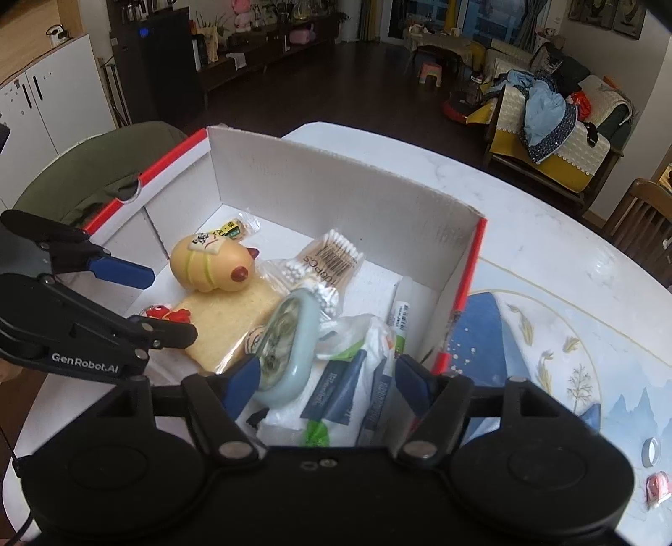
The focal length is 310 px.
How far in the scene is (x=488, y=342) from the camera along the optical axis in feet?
0.900

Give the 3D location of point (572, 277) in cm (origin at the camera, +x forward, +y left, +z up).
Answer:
(32.4, -32.2, 1.4)

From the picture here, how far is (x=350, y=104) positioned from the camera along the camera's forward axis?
2044mm

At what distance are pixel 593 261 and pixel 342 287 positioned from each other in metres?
0.396

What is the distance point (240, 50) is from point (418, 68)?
1794 mm

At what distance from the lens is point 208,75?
5.907 ft

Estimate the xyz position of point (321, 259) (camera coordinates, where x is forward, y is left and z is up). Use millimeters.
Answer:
(269, 7, 25)

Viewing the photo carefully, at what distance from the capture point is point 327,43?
10.179 feet

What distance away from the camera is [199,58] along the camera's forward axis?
1676mm

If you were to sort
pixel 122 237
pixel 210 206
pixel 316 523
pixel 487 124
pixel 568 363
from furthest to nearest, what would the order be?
pixel 487 124 > pixel 210 206 > pixel 568 363 > pixel 122 237 > pixel 316 523

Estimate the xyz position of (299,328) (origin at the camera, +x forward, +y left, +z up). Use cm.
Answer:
(19.9, 1.9, -2.6)

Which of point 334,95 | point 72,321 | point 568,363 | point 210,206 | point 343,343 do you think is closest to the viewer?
point 72,321

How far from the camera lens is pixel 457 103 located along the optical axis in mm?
1992

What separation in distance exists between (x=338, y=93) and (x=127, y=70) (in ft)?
5.238

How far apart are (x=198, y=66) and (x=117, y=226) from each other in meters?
2.281

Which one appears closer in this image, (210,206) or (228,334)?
(228,334)

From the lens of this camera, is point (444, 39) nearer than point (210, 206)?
No

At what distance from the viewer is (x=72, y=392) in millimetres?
222

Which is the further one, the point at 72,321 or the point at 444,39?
the point at 444,39

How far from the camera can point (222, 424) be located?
0.065 meters

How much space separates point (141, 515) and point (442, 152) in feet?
6.647

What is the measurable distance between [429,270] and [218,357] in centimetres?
20.3

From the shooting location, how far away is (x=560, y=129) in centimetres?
111.8
